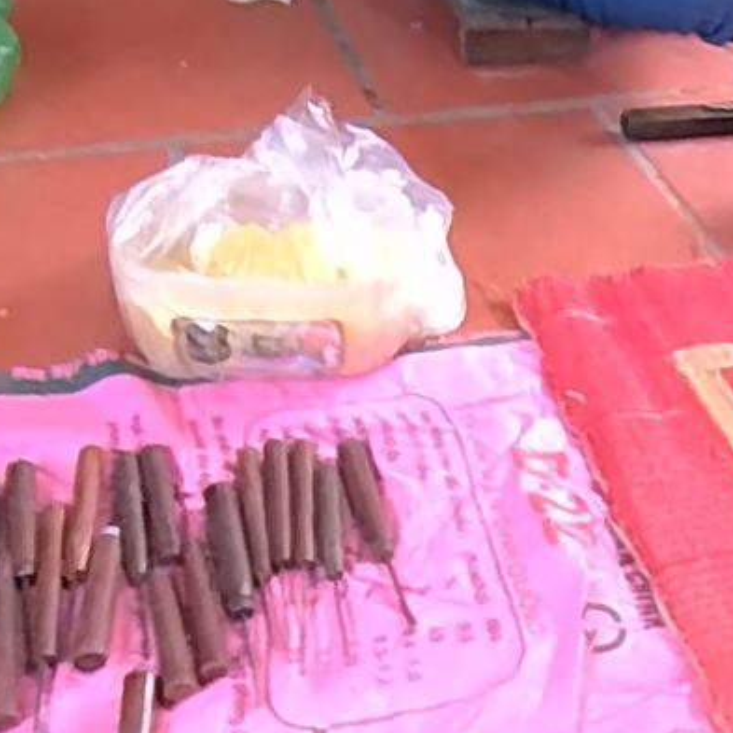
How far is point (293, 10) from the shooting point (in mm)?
1564

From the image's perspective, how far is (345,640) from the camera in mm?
768

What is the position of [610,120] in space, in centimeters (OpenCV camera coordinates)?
(29.8, -30.0, 135.0)

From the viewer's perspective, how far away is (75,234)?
3.897 feet

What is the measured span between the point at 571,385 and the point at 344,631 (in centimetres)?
30.8

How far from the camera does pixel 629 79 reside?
1441mm

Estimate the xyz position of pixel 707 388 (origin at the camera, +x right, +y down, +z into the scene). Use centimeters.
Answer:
(29.6, 2.0, 96.0)

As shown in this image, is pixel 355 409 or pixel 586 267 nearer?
pixel 355 409

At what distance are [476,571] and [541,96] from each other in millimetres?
773

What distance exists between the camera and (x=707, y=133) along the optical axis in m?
1.290

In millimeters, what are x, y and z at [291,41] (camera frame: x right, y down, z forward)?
(-98, -433, 1514)

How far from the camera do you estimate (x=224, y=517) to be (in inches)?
33.09

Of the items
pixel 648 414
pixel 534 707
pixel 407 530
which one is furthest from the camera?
pixel 648 414

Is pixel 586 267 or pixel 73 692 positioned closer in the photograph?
pixel 73 692

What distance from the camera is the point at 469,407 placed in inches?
37.03

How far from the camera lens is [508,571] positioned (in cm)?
80.3

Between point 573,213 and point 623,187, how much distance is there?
8.5cm

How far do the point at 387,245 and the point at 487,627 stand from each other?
33.8 centimetres

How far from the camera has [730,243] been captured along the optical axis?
1145mm

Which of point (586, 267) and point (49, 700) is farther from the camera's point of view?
point (586, 267)

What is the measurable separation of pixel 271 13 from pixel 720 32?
0.635 metres

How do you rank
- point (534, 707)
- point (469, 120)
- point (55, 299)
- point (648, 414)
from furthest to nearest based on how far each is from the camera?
point (469, 120) > point (55, 299) > point (648, 414) > point (534, 707)

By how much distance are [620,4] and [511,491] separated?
72.2 cm
